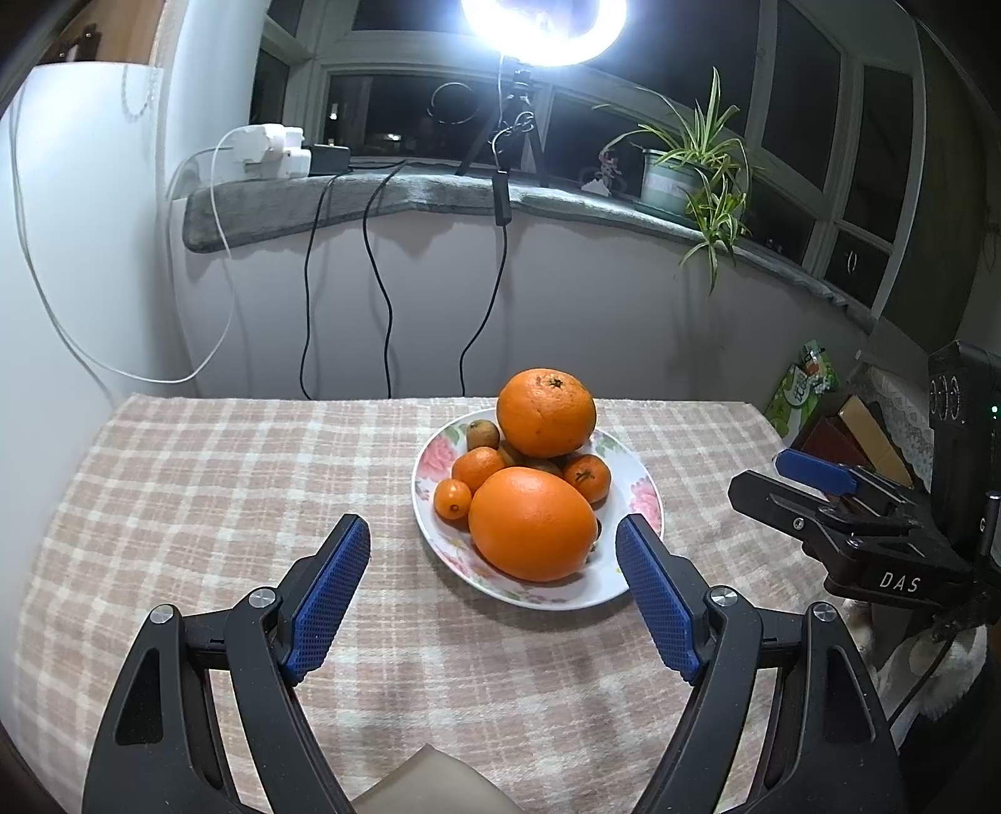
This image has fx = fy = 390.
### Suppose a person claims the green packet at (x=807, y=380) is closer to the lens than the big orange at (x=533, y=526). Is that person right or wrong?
wrong

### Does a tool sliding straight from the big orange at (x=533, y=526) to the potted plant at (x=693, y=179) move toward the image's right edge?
yes

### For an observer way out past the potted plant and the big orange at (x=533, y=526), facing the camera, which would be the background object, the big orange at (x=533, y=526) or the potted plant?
the big orange

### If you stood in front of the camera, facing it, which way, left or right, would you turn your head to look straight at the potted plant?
left

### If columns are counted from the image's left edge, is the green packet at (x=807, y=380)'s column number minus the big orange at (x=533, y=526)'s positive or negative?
positive

